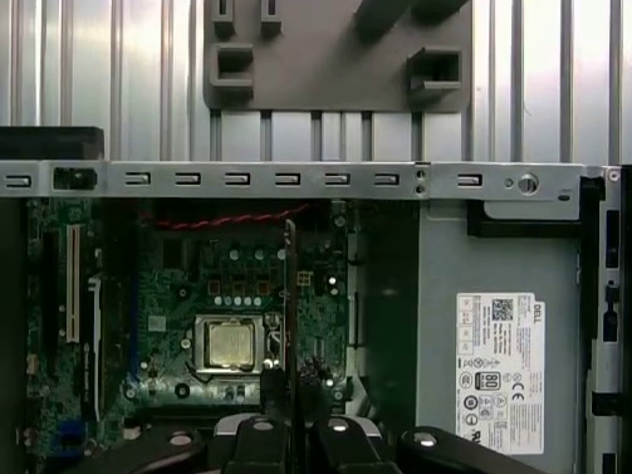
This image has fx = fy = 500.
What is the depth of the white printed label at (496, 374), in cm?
23.9
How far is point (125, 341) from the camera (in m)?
0.35
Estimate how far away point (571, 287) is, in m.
0.24
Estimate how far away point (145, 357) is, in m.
0.38
